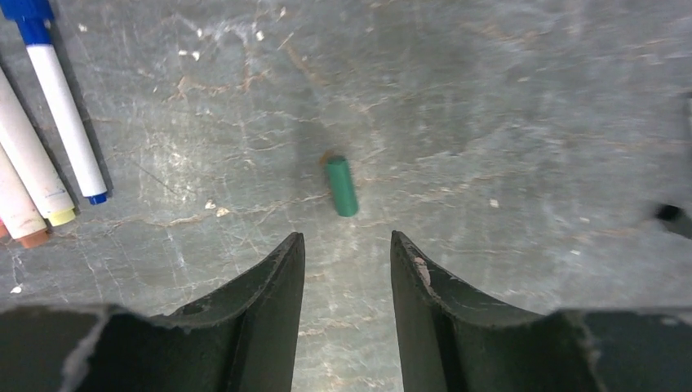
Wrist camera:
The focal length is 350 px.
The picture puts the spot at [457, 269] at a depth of 23 centimetres.
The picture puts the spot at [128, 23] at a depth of 16 centimetres.
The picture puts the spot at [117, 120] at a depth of 17 centimetres.
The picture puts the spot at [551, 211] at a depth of 23 centimetres.
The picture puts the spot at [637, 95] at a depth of 22 centimetres.
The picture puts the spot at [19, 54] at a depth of 15 centimetres.
